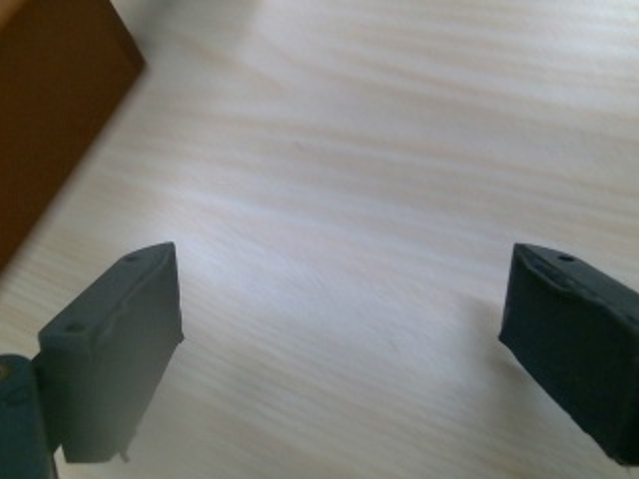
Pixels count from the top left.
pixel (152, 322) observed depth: 8.2 centimeters
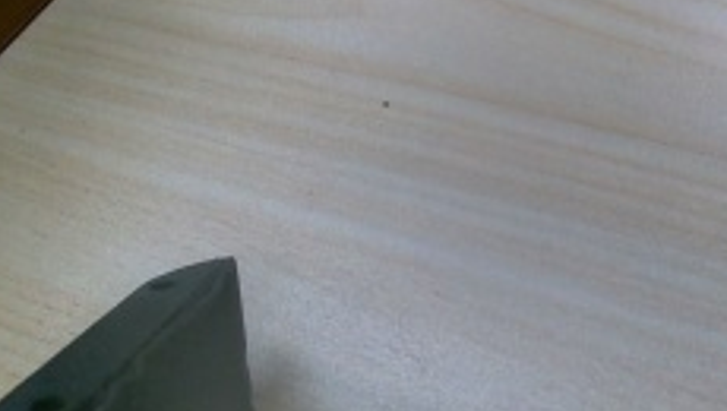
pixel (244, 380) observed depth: 9.7 centimeters
